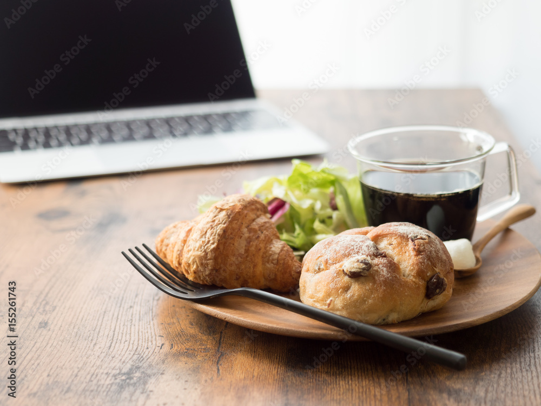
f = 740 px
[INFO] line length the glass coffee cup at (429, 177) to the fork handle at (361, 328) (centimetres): 14.2
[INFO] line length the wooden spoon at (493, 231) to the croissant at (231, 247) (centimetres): 16.9
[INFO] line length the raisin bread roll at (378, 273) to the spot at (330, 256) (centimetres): 2.8
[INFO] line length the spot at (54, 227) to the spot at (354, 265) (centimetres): 27.7
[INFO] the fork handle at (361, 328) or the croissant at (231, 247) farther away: croissant
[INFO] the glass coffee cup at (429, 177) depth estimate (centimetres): 45.0
